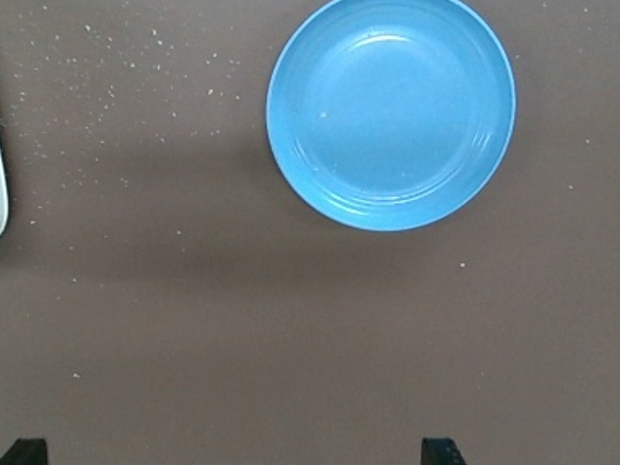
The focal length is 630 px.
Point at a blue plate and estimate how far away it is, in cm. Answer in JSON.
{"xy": [392, 99], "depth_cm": 51.5}
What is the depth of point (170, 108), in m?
0.529
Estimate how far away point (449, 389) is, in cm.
60.7
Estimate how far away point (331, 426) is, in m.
0.622
